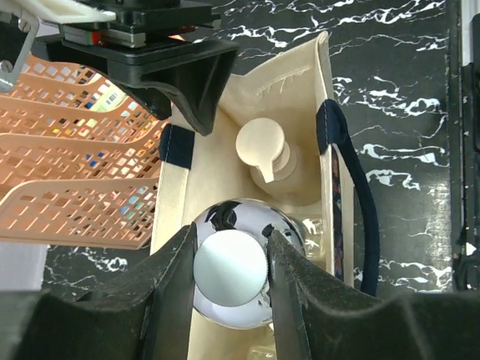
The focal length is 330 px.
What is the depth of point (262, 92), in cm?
30.9
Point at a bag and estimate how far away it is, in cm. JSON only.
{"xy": [289, 88], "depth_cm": 30.2}
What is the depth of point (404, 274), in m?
0.429
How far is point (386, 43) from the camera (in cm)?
49.4
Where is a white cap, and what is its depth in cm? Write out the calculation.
Pixel: (229, 260)
Endpoints: (230, 230), (230, 306)
Size in pixels = 306 - 230 = 76 px
Physical size ~ 2.9 cm
Distance from the camera = focal length * physical size / size in pixels = 330 * 2.9 / 76 = 12.6 cm
